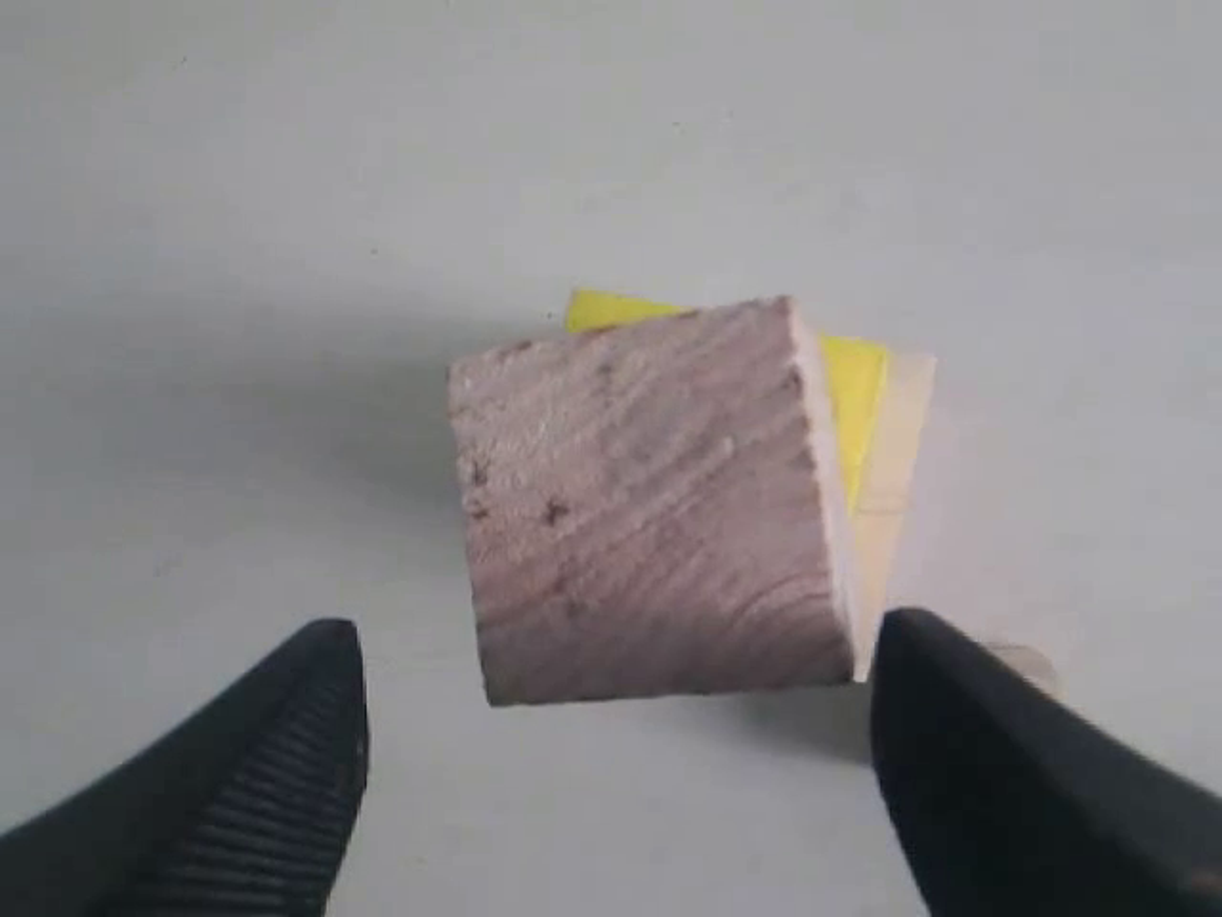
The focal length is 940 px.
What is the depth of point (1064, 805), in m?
0.07
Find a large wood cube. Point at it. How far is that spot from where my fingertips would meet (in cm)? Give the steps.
Where the fingertips would meet: at (620, 685), depth ≈ 12.0 cm
Large wood cube: at (659, 543), depth ≈ 12.0 cm
Ahead = object depth - fingertip depth = 12.0 - 12.0 = 0.0 cm
Right of the fingertips ≈ 0.5 cm
Down from the fingertips ≈ -1.8 cm
Straight-line distance = √(ahead² + right² + down²) = √(0.0² + 0.5² + (-1.8)²) = 1.9 cm
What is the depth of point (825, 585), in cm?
11.4
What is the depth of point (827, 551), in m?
0.12
